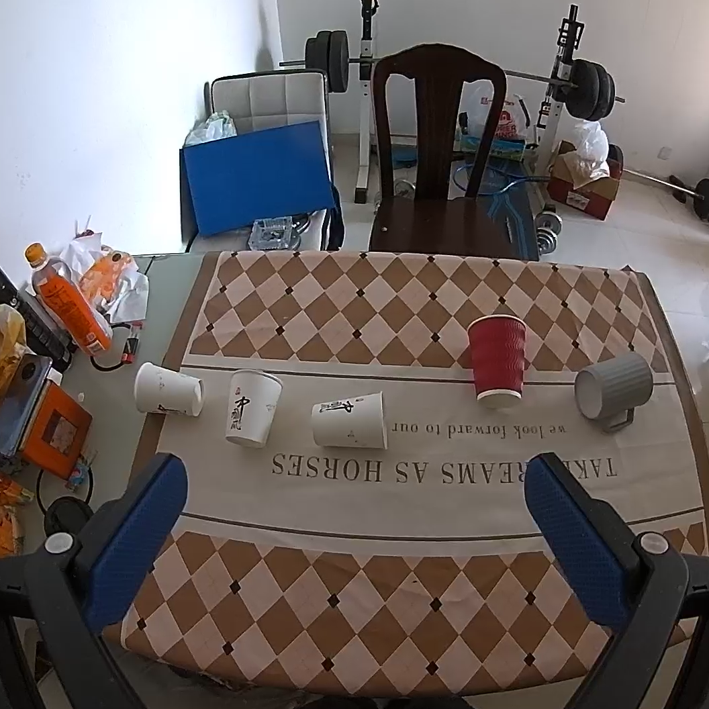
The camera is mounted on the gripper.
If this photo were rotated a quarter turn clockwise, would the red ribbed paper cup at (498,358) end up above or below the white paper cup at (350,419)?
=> below
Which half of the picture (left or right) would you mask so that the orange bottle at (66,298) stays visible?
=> right
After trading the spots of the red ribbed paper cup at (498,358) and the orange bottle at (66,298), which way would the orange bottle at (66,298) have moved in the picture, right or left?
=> right
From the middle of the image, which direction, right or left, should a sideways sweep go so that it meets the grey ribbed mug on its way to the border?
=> right
